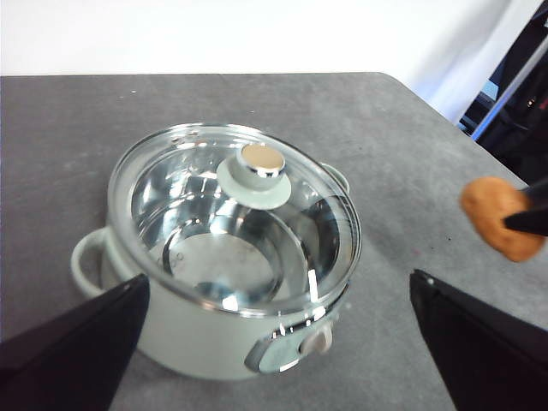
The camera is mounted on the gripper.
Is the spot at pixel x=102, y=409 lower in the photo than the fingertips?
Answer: Yes.
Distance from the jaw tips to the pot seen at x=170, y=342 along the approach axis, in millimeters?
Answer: About 151 millimeters, forward only.
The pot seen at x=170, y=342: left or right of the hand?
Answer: I'm going with left.
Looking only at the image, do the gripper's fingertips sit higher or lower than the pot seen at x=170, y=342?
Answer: In the image, the gripper's fingertips appear higher than the pot seen at x=170, y=342.
